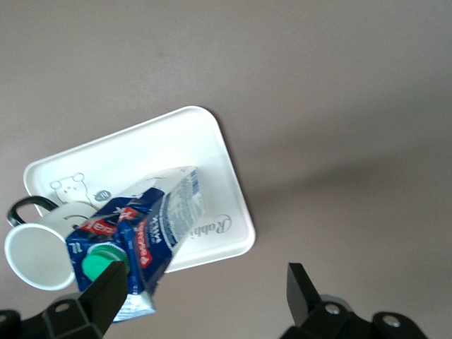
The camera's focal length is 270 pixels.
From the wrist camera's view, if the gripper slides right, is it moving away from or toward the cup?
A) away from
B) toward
A) away from

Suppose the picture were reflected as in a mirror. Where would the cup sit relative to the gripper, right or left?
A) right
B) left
A) right

